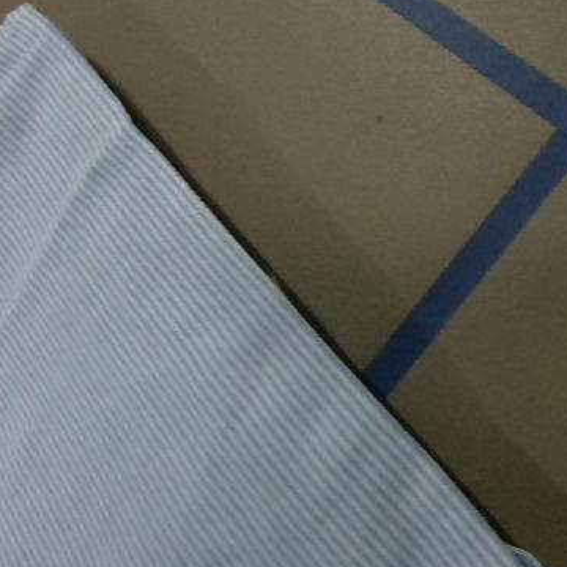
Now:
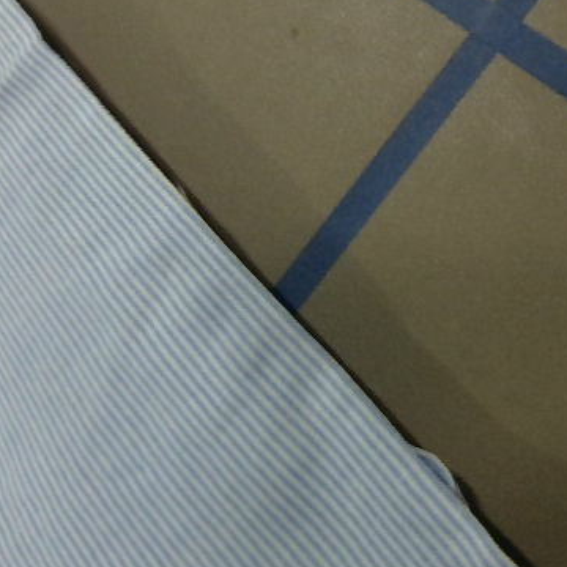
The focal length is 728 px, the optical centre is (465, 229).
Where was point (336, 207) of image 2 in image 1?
[424, 296]
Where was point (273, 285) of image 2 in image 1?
[362, 374]
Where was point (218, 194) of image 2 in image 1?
[306, 278]
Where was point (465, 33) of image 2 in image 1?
[552, 129]
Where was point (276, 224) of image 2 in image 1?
[365, 311]
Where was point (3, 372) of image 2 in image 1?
[96, 445]
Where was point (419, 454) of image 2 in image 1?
[515, 553]
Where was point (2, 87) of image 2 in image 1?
[91, 167]
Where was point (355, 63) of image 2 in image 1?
[441, 154]
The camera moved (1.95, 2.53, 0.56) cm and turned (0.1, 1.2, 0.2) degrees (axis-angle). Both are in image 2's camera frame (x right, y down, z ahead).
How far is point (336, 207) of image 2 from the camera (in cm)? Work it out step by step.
Match in image 1: (424, 296)
Lens distortion: small
Corrected for the turn = (424, 296) rotated by (-0.1, -1.2, -0.2) degrees = (409, 298)
Shift in y = 298 - 207 = 91 px
Pixels from centre = 298 - 229 = 69 px
Depth = (focal length × move down - pixels from centre × move ahead) / shift = (728 × 2.53 - 69 × 0.56) / 91 = (1841.84 - 38.64) / 91 = 1803.2 / 91 = 19.8 cm
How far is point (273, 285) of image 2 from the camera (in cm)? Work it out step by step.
Match in image 1: (362, 374)
Lens distortion: small
Corrected for the turn = (362, 374) rotated by (-0.1, -1.2, -0.2) degrees = (347, 376)
Shift in y = 376 - 285 = 91 px
Pixels from centre = 376 - 229 = 147 px
Depth = (focal length × move down - pixels from centre × move ahead) / shift = (728 × 2.53 - 147 × 0.56) / 91 = (1841.84 - 82.32) / 91 = 1759.52 / 91 = 19.3 cm
